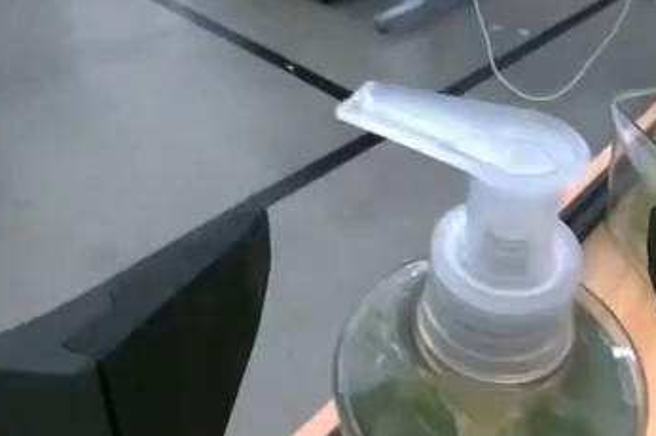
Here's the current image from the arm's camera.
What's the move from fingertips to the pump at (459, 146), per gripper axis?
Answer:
Left 0.2 cm, then up 2.0 cm, then back 0.6 cm.
